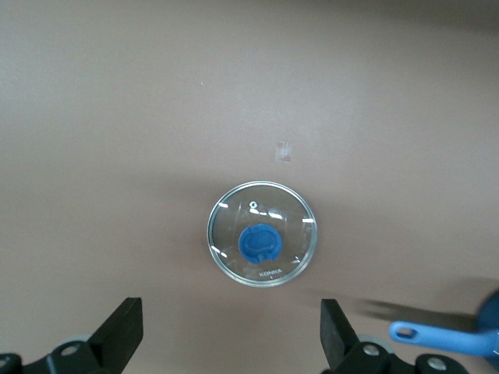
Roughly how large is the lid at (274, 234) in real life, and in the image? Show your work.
True size ≈ 17.2 cm
Endpoints: (207, 234), (316, 234)
Apparent size = 316 − 207 = 109 px
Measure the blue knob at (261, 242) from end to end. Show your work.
True size ≈ 6.1 cm
Endpoints: (240, 248), (280, 238)
Apparent size = √((280 − 240)² + (248 − 238)²) = 41 px
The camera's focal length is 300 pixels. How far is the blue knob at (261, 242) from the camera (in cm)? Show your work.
Distance from the camera = focal length × true size / apparent size = 300 × 6.1 / 41 = 44.6 cm
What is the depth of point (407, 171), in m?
0.452
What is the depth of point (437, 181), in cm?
45.2
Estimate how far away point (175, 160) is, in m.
0.469
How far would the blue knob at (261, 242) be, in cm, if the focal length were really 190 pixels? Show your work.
Distance from the camera = focal length × true size / apparent size = 190 × 6.1 / 41 = 28.3 cm
